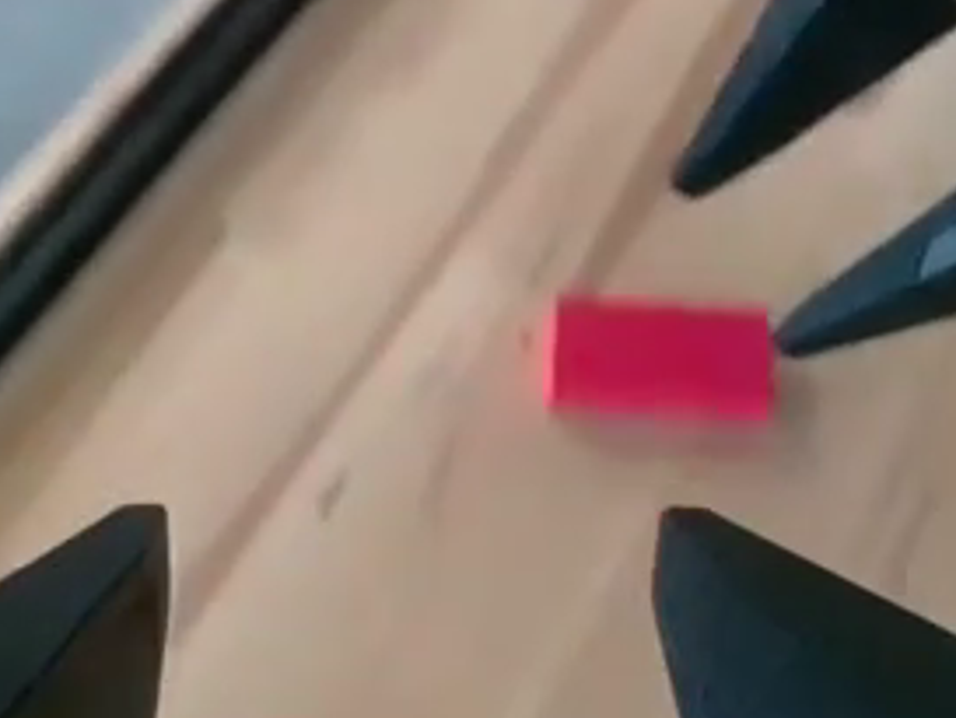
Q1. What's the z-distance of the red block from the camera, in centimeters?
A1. 31.7

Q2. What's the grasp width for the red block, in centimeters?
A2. 3.5

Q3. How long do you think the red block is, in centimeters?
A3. 6.5

